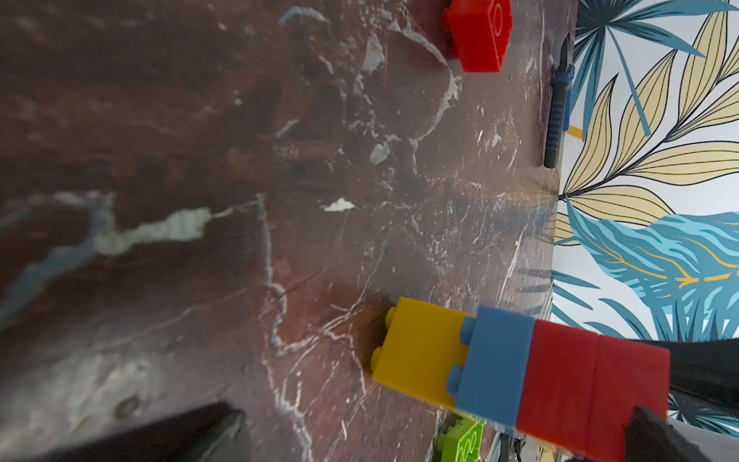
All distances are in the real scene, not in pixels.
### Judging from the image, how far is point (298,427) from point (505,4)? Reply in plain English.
Straight line: 188 mm.

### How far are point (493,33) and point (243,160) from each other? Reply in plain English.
Estimated: 125 mm.

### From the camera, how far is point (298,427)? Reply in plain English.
Somewhere near 128 mm.

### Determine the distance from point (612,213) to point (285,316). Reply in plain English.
It's about 731 mm.

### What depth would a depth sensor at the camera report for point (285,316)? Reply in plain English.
Maybe 115 mm.

